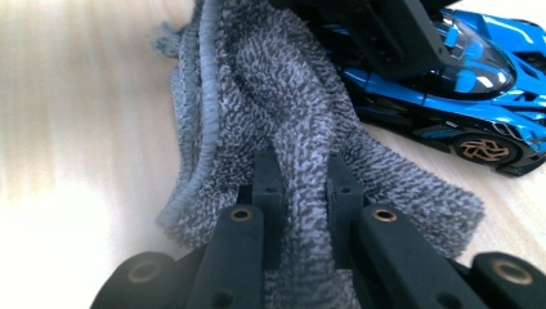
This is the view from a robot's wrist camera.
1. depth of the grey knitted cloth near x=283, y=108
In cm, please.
About 9.2 cm.
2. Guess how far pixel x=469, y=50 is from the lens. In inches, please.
I'd estimate 4.7 in.
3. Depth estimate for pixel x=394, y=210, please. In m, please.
Estimated at 0.070 m.
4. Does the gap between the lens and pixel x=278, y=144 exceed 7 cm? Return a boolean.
True
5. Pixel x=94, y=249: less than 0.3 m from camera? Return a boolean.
True
